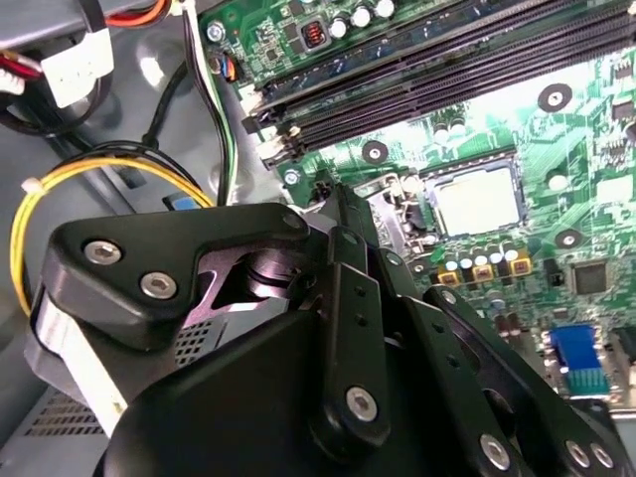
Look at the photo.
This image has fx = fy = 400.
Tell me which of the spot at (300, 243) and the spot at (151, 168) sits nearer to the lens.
spot at (300, 243)
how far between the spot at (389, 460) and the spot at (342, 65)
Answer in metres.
0.125
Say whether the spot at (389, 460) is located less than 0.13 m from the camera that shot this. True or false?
true
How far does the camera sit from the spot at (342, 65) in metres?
0.142
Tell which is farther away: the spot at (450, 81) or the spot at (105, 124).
spot at (105, 124)
